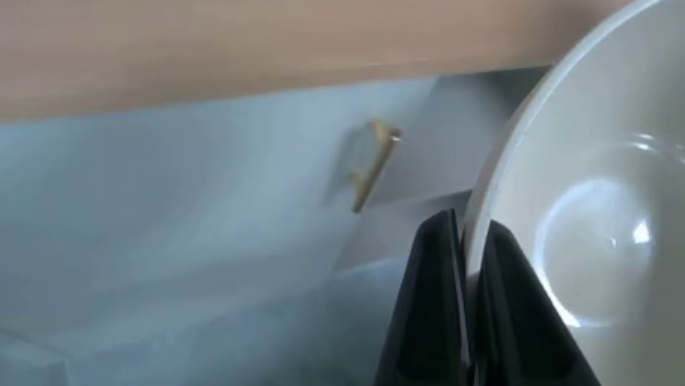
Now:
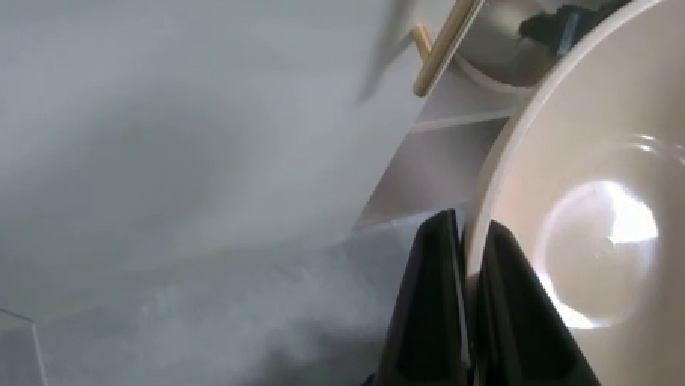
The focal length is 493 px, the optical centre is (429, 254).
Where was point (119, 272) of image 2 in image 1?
[140, 318]
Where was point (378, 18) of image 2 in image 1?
[325, 174]
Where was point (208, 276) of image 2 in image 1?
[209, 315]
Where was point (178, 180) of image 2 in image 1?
[191, 262]
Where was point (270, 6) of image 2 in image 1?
[254, 181]
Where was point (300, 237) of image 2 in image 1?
[284, 285]
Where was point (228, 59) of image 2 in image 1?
[228, 204]
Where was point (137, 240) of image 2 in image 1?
[157, 297]
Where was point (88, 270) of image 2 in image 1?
[118, 319]
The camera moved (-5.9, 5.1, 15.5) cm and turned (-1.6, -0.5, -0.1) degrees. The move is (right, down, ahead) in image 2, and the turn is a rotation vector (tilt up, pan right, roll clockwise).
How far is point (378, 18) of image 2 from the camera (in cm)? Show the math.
Match in image 1: (325, 174)
Lens distortion: small
Corrected for the turn = (325, 174) rotated by (1.6, 0.5, 0.1) degrees = (329, 160)
Shift in y = 160 - 18 = 142 px
Pixels from centre = 160 - 254 = -94 px
Depth = (focal length * move down - pixels from centre * move ahead) / shift = (493 * 5.1 - (-94) * 15.5) / 142 = (2514.3 - (-1457)) / 142 = 3971.3 / 142 = 28.0 cm
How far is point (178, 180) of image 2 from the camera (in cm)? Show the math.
Match in image 1: (191, 262)
Lens distortion: small
Corrected for the turn = (191, 262) rotated by (1.6, 0.5, 0.1) degrees = (196, 248)
Shift in y = 248 - 180 = 68 px
Pixels from centre = 248 - 254 = -6 px
Depth = (focal length * move down - pixels from centre * move ahead) / shift = (493 * 5.1 - (-6) * 15.5) / 68 = (2514.3 - (-93)) / 68 = 2607.3 / 68 = 38.3 cm
